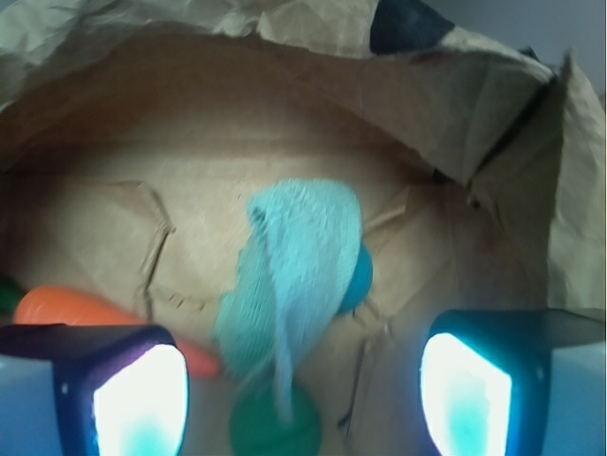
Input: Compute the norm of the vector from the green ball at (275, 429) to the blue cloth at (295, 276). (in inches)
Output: 2.9 in.
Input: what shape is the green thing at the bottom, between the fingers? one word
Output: Round
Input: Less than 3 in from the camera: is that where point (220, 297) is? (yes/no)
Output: No.
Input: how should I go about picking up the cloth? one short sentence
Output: Pinch a raised fold of the fabric and lift gently so nothing under it gets dragged along.
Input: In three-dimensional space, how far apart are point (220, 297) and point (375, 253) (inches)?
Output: 3.2 in.
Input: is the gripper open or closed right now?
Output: It's open, with a wide gap between the two fingers.
